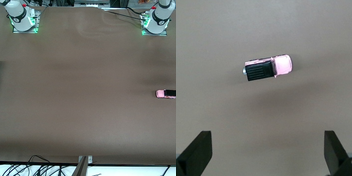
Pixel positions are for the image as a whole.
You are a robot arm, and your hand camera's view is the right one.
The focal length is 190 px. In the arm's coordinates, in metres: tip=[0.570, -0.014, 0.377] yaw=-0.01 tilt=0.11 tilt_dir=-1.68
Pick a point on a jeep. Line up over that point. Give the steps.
Jeep: pixel (267, 68)
Spot straight below the gripper: (278, 58)
Error right in the picture: about -0.027 m
Error up in the picture: about -0.022 m
Picture right, in the arm's axes = (cos(yaw), sin(yaw)) = (cos(-0.01), sin(-0.01)) = (1.000, -0.010)
Picture up, in the arm's axes = (-sin(yaw), cos(yaw)) = (0.010, 1.000)
Move = error right * picture right + error up * picture up = -0.027 * (1.000, -0.010) + (-0.022) * (0.010, 1.000) = (-0.027, -0.022) m
Goal = tip + move = (0.570, -0.014) + (-0.027, -0.022) = (0.543, -0.036) m
Distance to move = sqrt((-0.027)^2 + (-0.022)^2) = 0.035 m
Lined up already (within 0.02 m)? 0.035 >= 0.02, so no
